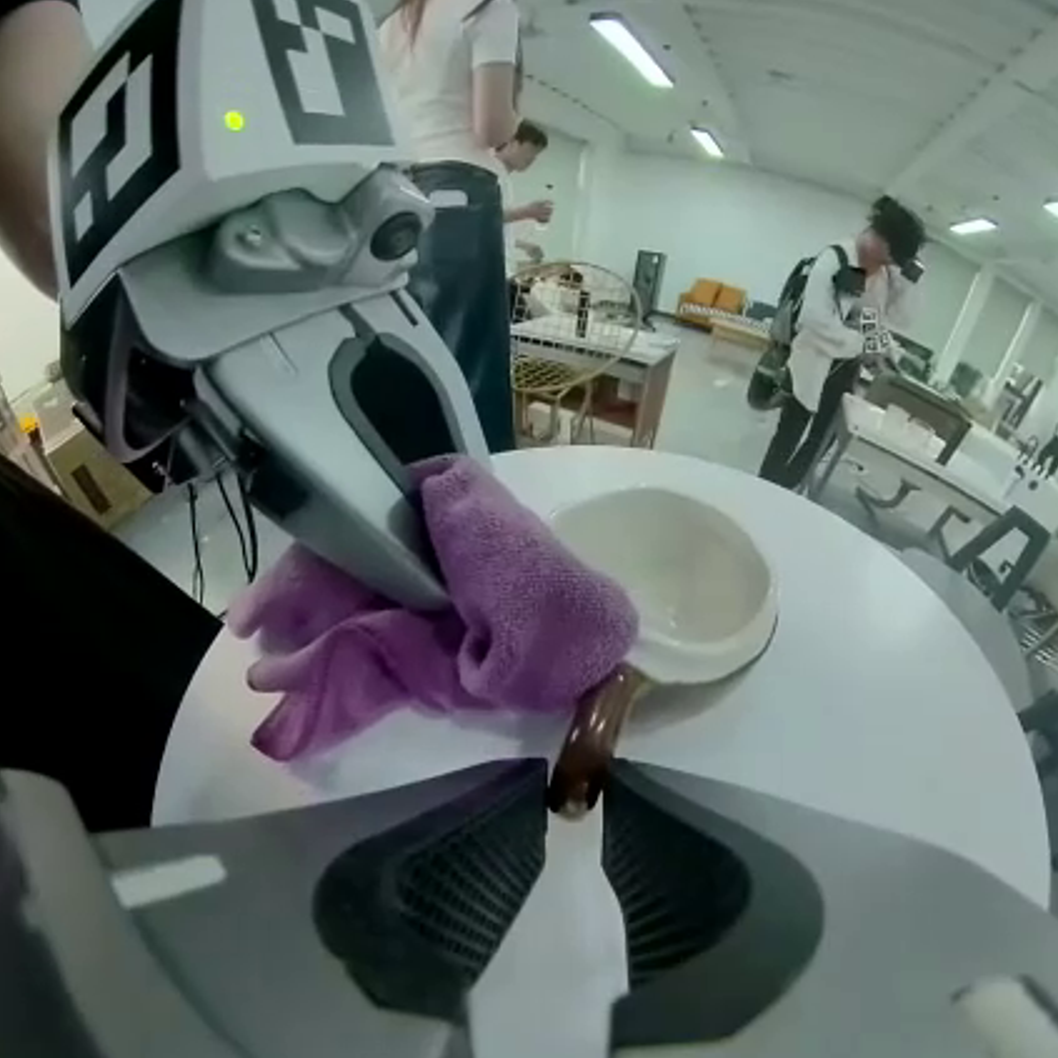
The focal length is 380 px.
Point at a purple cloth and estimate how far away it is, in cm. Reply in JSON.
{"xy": [534, 631], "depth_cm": 9.9}
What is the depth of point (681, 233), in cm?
385.7
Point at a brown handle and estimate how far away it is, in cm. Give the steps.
Location: (599, 719)
Edge pixels: (563, 813), (624, 665)
Apparent size = sqrt((624 - 563)**2 + (813 - 665)**2) = 160 px
Actual size ~ 4.3 cm
Depth = focal length * actual size / apparent size = 380 * 4.3 / 160 = 10.2 cm
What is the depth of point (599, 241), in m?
4.184
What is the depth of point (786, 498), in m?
0.318
